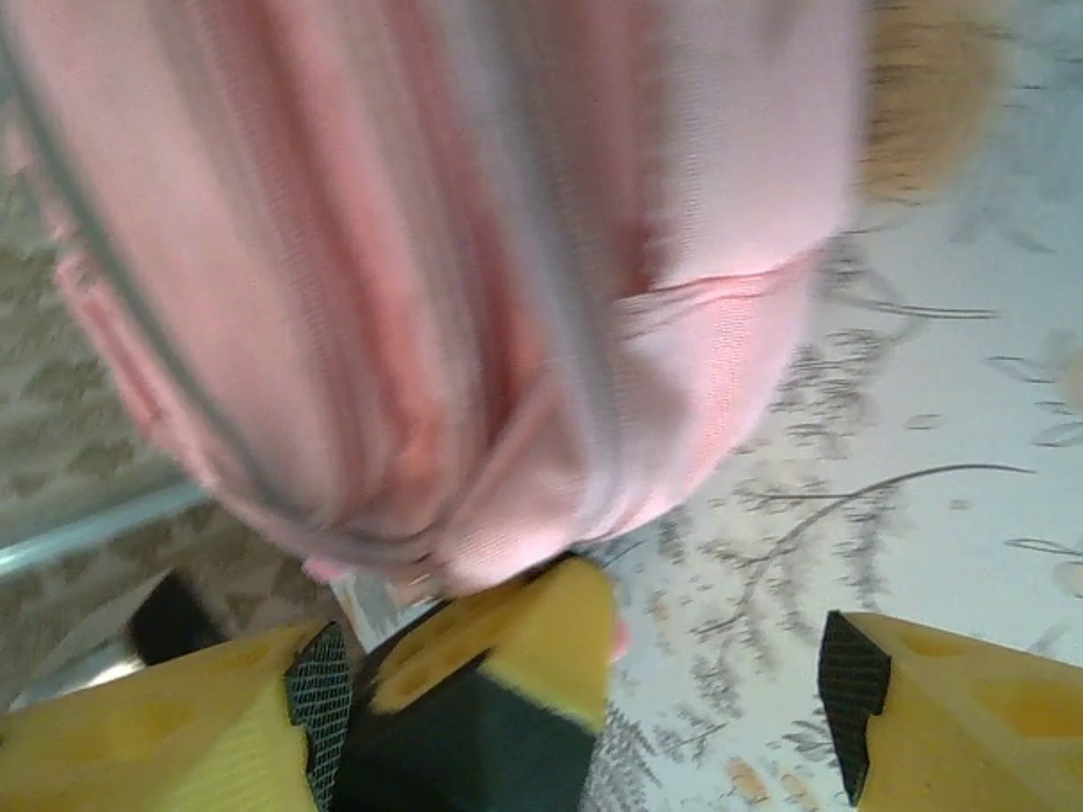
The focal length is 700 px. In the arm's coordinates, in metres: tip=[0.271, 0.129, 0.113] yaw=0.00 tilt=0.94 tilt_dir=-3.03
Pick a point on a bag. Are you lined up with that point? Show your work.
Bag: at (446, 241)
Spot straight below the gripper: (964, 408)
Offset right in the image ≈ -0.067 m
Offset up in the image ≈ 0.035 m
Image right, in the arm's axes = (cos(yaw), sin(yaw)) = (cos(0.00), sin(0.00)) = (1.000, 0.000)
Image up, in the arm's axes = (-sin(yaw), cos(yaw)) = (0.000, 1.000)
Move = offset right × image right + offset up × image up = -0.067 × (1.000, 0.000) + 0.035 × (0.000, 1.000) = (-0.067, 0.035) m
Goal = tip + move = (0.271, 0.129) + (-0.067, 0.035) = (0.204, 0.164) m
Distance to move = √((-0.067)² + 0.035²) = 0.076 m
Lined up (within 0.02 m)? 0.076 ≥ 0.02, so no
